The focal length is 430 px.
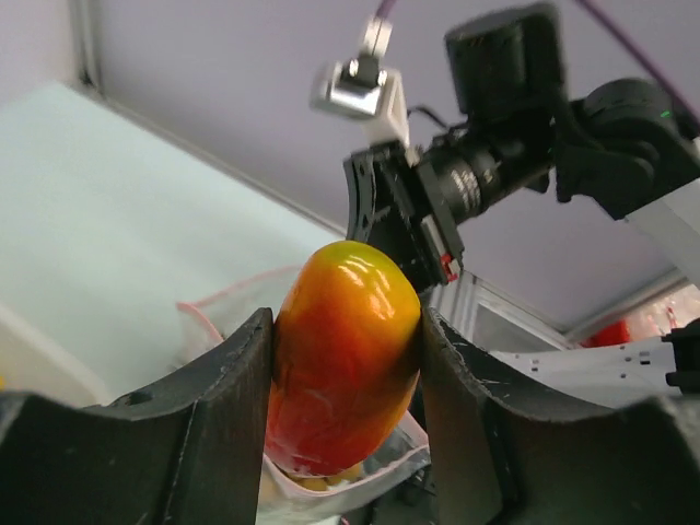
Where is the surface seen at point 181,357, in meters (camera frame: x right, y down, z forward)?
(-0.219, 0.116, 0.540)

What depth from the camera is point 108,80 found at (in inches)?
30.42

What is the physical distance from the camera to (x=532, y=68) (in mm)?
260

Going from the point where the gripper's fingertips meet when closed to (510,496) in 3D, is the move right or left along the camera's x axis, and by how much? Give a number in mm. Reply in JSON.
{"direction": "right", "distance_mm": 25}

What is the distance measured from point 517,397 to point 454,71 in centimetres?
25.9

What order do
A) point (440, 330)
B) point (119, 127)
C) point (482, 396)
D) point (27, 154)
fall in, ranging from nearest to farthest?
point (482, 396), point (440, 330), point (27, 154), point (119, 127)

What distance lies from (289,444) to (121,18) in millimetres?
794

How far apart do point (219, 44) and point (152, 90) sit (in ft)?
0.596

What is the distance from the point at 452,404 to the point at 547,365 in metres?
0.415

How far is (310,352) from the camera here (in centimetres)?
12.1

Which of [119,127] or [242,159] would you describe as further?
[242,159]

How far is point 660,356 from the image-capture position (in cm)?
39.4

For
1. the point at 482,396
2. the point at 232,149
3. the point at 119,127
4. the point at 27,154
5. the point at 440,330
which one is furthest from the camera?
the point at 232,149

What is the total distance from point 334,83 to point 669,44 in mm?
452

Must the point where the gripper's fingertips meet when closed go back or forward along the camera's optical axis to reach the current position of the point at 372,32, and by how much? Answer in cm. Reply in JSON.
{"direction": "forward", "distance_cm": 10.1}

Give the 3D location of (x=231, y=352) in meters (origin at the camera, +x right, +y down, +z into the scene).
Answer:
(-0.029, 0.020, 0.100)

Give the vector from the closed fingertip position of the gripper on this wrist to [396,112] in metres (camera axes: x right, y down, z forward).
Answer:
(0.029, -0.115, 0.121)

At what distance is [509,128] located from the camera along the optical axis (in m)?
0.286

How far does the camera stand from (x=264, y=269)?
2.172 ft

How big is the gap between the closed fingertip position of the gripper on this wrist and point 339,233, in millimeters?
632

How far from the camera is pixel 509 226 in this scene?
723mm

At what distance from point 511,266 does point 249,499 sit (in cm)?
75.6

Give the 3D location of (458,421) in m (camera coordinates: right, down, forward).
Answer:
(0.020, 0.030, 0.082)

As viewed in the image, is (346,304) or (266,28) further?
(266,28)

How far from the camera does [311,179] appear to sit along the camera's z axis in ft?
2.568

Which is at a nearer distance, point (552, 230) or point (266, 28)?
point (266, 28)

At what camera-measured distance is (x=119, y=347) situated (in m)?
0.517
